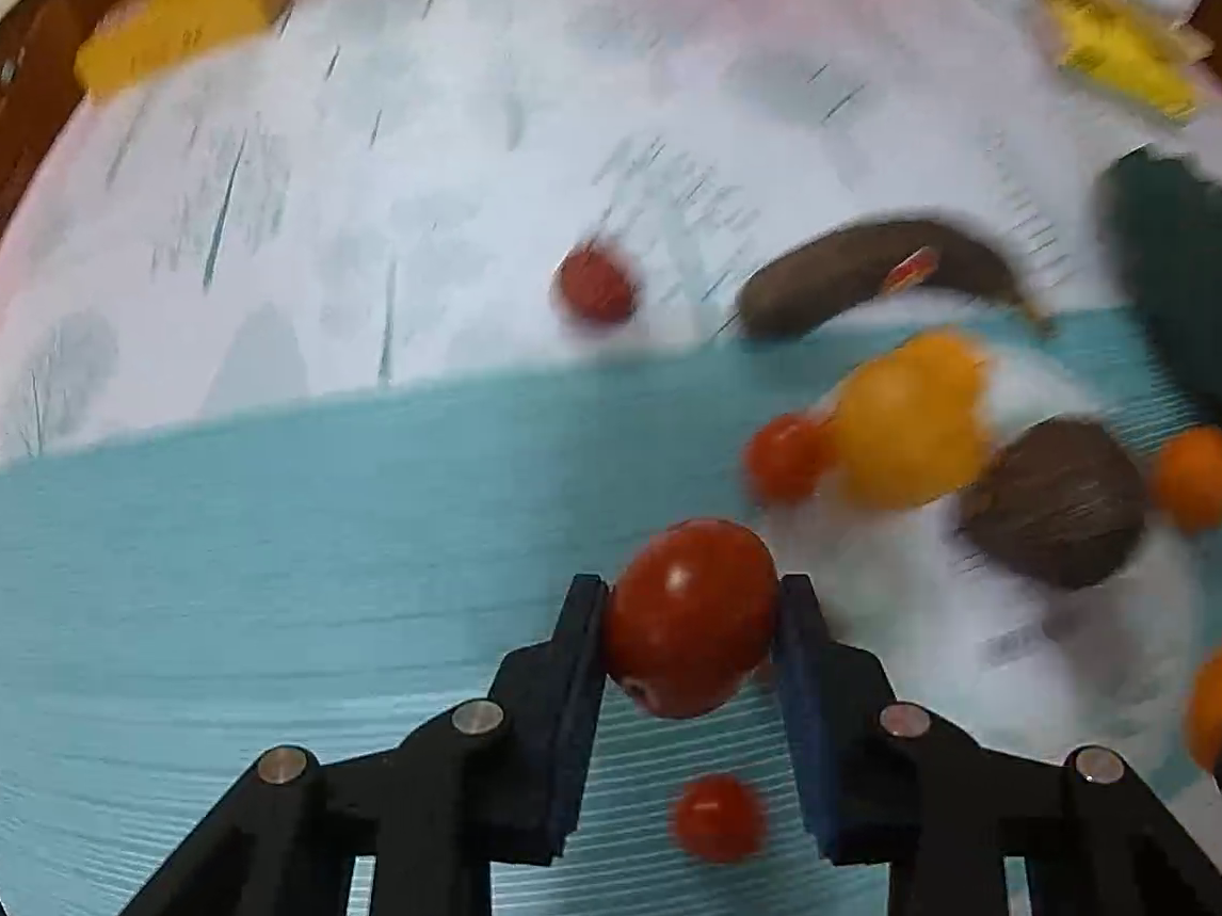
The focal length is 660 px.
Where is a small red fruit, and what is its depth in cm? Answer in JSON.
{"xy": [597, 287], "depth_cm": 23.4}
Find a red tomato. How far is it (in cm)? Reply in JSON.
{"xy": [692, 610], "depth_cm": 10.3}
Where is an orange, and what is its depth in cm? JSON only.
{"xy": [1202, 470], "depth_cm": 21.4}
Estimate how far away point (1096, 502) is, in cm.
18.5
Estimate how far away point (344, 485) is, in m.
0.21
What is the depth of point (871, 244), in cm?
24.4
